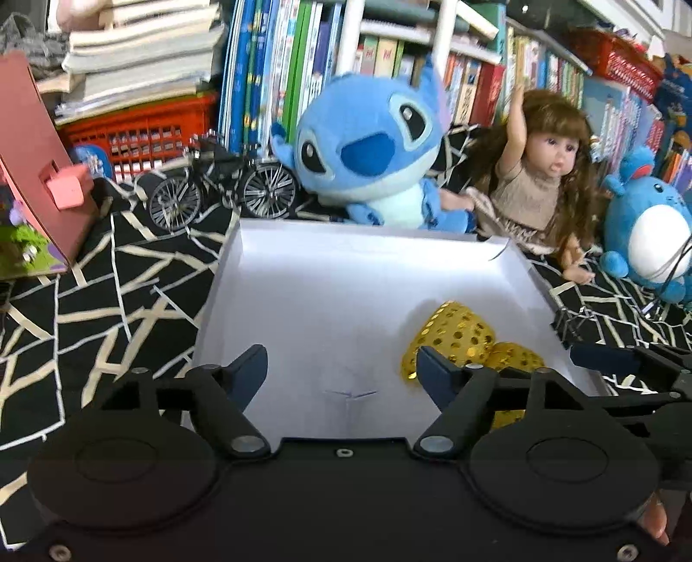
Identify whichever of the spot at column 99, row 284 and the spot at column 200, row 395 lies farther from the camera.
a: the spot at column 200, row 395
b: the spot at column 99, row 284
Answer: b
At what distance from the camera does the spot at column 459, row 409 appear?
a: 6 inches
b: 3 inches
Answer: b
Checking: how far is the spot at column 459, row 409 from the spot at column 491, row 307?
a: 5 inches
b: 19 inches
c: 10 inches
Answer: c
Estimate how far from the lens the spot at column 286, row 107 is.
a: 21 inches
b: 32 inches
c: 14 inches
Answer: c
